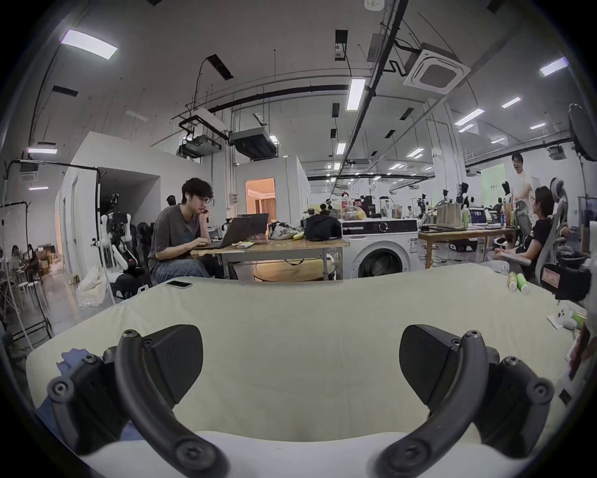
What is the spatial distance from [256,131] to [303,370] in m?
5.518

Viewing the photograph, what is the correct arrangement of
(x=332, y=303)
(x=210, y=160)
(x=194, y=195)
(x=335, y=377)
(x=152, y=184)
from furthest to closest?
(x=210, y=160), (x=152, y=184), (x=194, y=195), (x=332, y=303), (x=335, y=377)

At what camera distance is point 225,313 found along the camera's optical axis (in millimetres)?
580

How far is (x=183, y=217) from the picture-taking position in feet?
3.851

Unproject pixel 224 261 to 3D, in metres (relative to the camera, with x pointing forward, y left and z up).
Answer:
(1.318, 0.593, -0.171)

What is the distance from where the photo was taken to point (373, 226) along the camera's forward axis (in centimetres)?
115.6

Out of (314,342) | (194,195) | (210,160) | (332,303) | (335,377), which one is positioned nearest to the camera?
(335,377)

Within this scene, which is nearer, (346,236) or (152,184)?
(346,236)

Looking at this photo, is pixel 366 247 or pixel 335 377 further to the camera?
pixel 366 247

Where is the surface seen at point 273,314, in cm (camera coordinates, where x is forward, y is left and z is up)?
(57.9, 9.0, -26.0)

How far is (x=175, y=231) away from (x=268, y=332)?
109.7 centimetres

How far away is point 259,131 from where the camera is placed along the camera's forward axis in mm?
4446

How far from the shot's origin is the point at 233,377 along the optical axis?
28.9 centimetres

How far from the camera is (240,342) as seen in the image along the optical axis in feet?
1.373

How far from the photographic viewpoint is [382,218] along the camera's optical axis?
1.160m

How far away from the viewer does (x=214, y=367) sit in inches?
12.30

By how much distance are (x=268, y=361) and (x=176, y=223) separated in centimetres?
121.4

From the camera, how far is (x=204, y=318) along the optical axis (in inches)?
20.73

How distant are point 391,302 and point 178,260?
1.297 metres

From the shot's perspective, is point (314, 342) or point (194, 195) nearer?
point (314, 342)

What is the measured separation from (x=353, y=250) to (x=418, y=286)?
1.867ft

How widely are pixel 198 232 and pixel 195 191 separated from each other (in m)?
0.335

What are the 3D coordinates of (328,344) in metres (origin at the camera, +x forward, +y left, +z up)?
(0.399, -0.077, -0.269)
